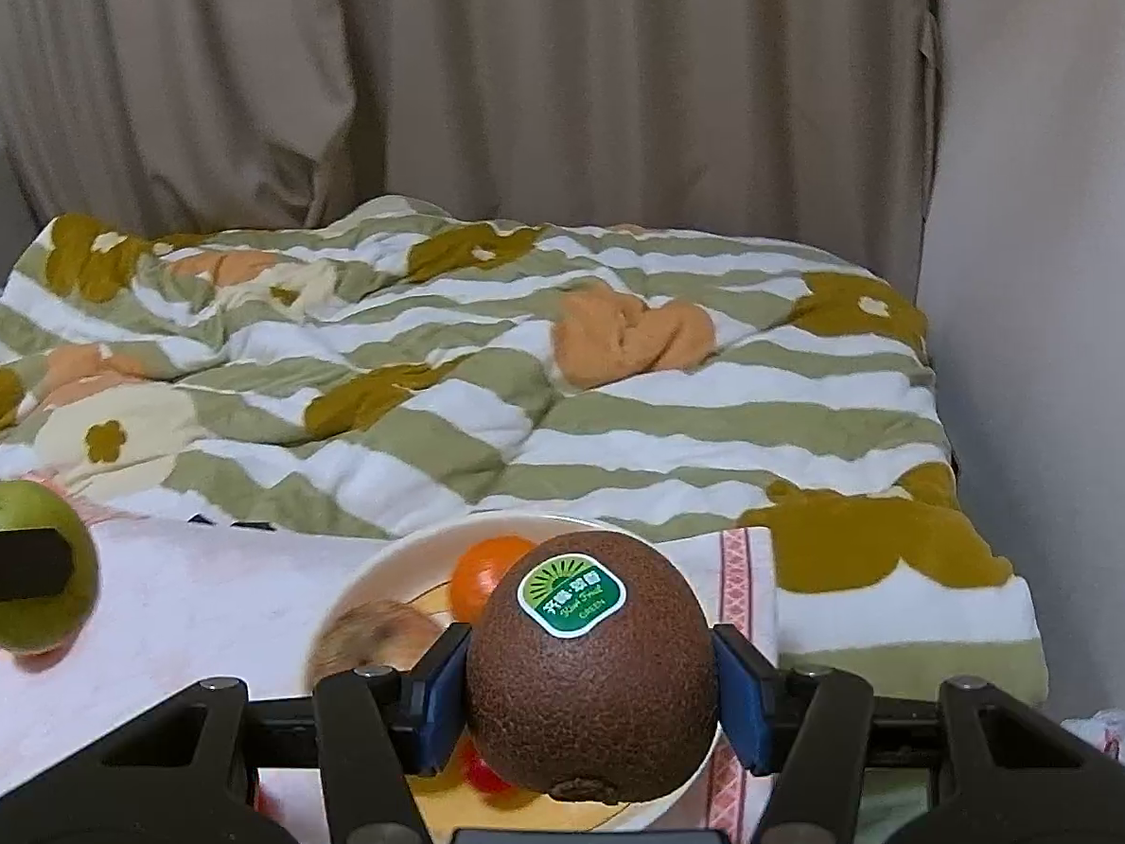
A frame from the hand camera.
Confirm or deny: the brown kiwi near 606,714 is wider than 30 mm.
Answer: yes
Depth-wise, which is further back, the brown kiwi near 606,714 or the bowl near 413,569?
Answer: the bowl
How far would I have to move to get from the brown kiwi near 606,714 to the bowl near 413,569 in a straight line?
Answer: 28 cm
